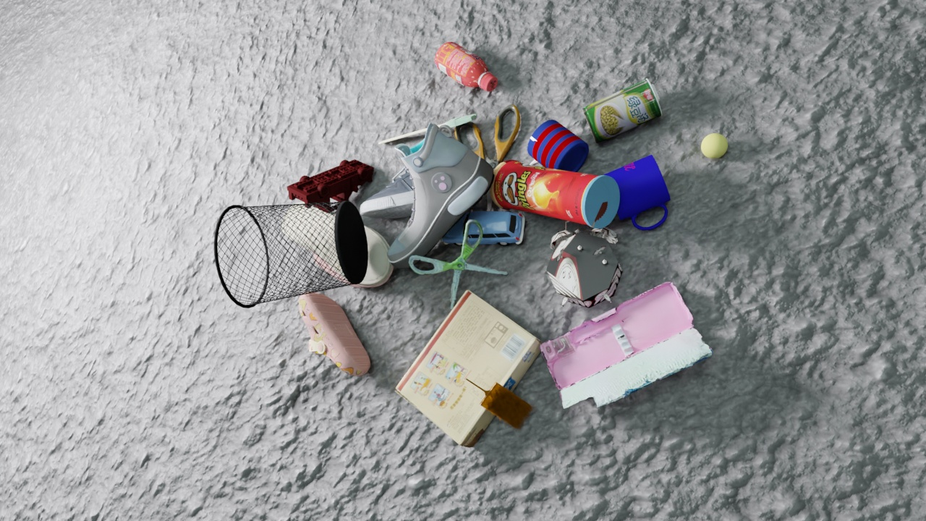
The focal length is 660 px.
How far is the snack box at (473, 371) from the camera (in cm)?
108.5
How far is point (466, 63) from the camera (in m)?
1.254
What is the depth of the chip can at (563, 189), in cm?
107.7
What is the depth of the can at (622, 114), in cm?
112.6
